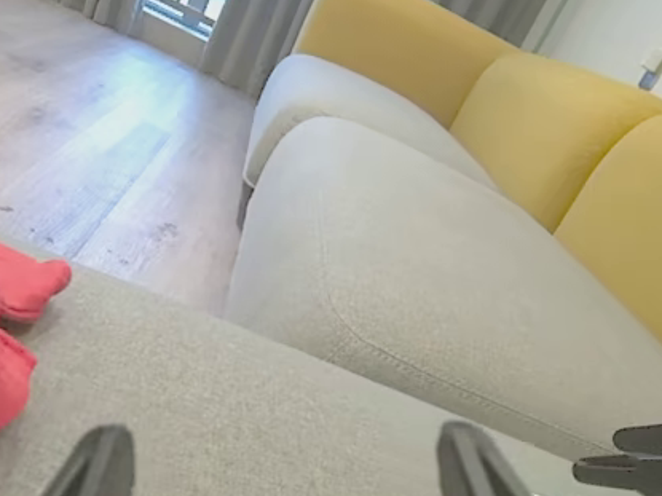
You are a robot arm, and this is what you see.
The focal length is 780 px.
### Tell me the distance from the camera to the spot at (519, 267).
1.00 m

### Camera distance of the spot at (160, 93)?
2.78 m

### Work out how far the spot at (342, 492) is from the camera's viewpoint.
0.31 m

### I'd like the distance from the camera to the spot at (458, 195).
1.27 m

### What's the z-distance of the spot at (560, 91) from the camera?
2.04 m

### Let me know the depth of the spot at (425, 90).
2.84 m

